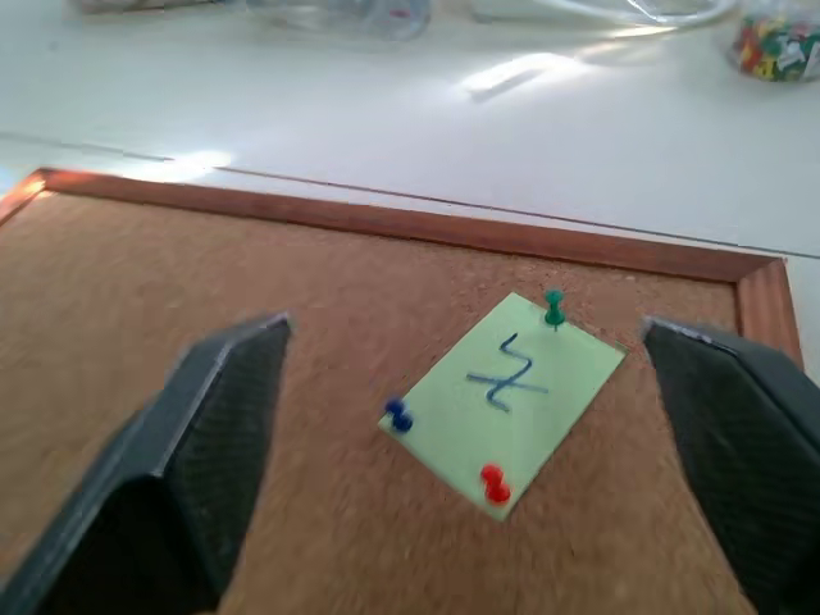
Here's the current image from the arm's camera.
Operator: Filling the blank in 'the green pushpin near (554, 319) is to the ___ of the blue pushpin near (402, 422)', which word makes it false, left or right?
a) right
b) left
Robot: b
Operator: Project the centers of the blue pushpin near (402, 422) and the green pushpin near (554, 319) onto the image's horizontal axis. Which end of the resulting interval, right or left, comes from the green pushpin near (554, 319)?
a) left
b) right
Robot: b
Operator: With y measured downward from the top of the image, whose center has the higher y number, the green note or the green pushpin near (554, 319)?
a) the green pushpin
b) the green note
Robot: b
